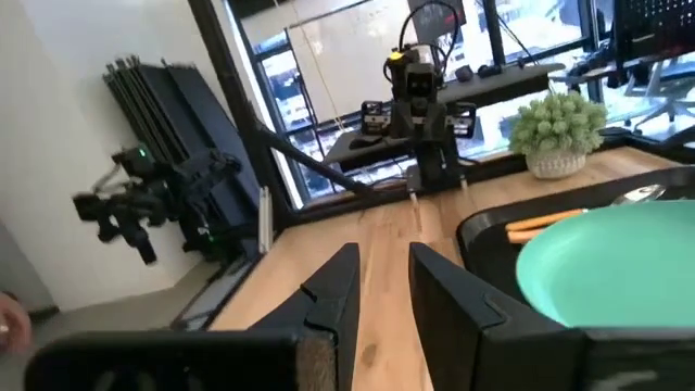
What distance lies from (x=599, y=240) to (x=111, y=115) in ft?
9.589

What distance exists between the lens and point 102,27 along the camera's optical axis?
250.9 cm

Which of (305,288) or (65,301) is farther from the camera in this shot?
(65,301)

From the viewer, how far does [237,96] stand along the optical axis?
738mm

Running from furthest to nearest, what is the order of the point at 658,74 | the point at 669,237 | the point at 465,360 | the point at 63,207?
the point at 658,74
the point at 63,207
the point at 669,237
the point at 465,360

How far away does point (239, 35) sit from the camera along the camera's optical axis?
3.455m

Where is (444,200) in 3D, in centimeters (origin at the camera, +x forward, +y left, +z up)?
(70.9, -18.4, -0.7)

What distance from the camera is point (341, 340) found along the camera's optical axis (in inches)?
2.40

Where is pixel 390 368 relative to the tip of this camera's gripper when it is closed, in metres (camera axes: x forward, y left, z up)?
(0.233, -0.026, -0.149)

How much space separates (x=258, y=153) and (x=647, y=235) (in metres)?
0.679

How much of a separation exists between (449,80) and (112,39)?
249.6cm

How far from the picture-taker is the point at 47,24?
86.36 inches

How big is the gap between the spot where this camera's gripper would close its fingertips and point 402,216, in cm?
59.3

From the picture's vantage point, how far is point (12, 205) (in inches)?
97.62

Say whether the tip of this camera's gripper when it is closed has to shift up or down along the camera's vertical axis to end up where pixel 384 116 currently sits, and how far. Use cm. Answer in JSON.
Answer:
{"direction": "up", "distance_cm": 15.2}

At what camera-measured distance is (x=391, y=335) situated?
0.386m

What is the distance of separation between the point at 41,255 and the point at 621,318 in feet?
11.404

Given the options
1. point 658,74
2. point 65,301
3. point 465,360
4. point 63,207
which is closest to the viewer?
point 465,360

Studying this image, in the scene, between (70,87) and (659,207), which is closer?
(659,207)

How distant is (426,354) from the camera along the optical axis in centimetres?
8.9

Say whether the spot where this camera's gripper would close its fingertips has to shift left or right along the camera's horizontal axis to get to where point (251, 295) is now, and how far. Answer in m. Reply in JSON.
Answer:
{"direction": "left", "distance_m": 0.176}

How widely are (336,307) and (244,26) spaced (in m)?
3.916

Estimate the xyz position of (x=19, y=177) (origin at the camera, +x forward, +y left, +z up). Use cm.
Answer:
(241.0, 231.4, 13.4)

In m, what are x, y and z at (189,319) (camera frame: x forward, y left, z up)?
(0.521, 0.244, -0.183)

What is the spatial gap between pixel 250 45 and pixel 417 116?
11.155 ft

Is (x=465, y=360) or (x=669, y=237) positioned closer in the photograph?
(x=465, y=360)

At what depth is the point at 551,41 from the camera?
3115mm
